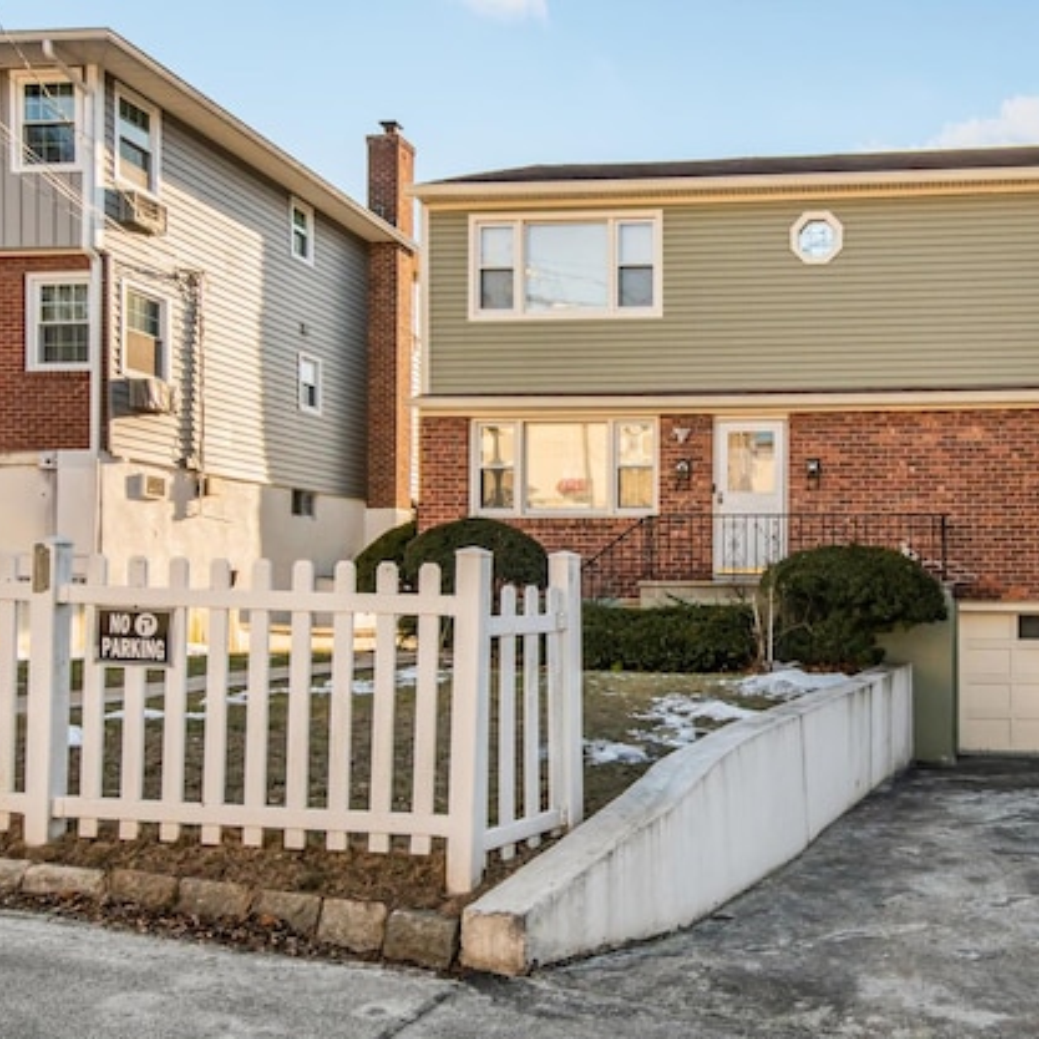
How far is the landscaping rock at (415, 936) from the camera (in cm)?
482.4
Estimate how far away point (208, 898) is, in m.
5.145
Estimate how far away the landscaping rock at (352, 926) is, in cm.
493.0
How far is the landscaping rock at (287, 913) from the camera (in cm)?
503.9
